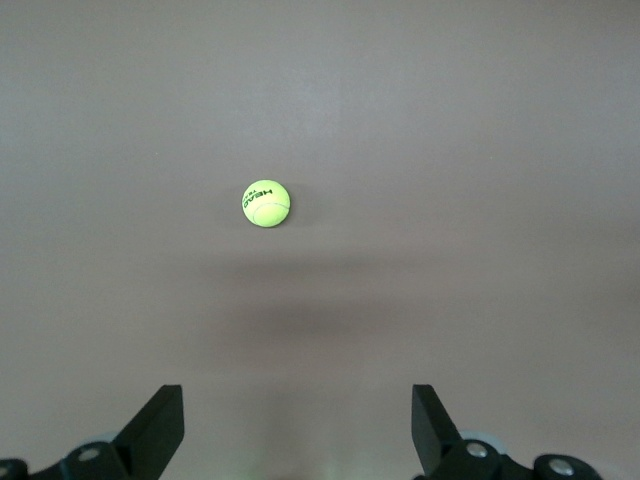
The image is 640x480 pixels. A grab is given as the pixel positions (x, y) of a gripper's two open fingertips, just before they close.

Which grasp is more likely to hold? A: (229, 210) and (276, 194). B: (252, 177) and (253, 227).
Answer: B

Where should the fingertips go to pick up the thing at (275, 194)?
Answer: [[250, 177], [284, 227]]

